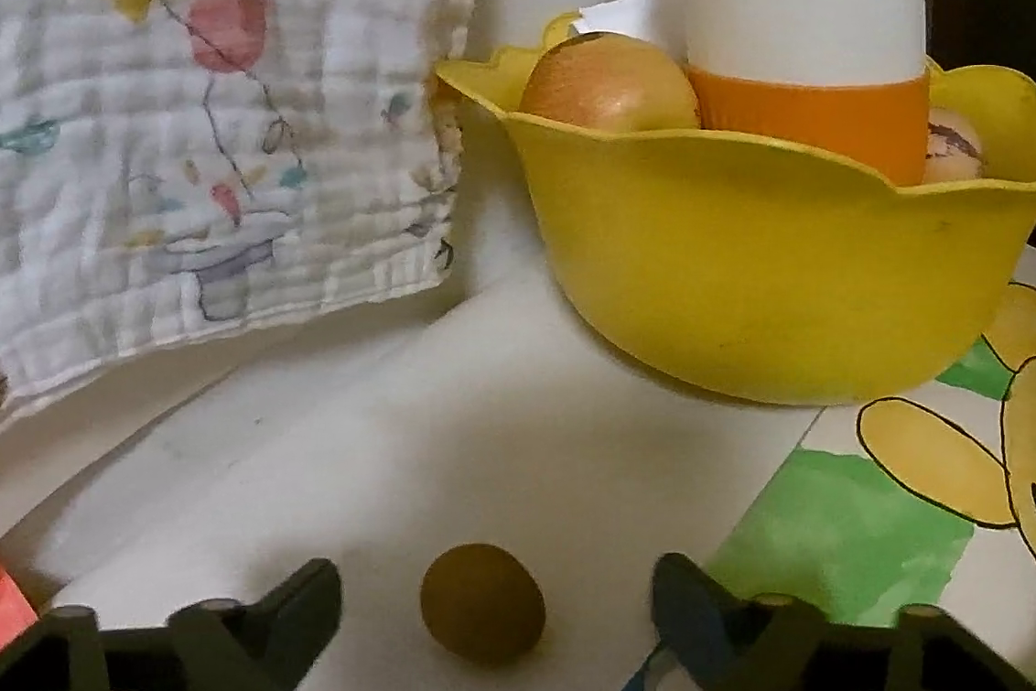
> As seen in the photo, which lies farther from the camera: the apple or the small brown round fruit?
the apple
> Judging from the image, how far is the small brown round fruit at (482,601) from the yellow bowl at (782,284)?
11 centimetres
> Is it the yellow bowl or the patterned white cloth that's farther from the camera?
the yellow bowl
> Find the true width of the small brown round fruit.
3 centimetres
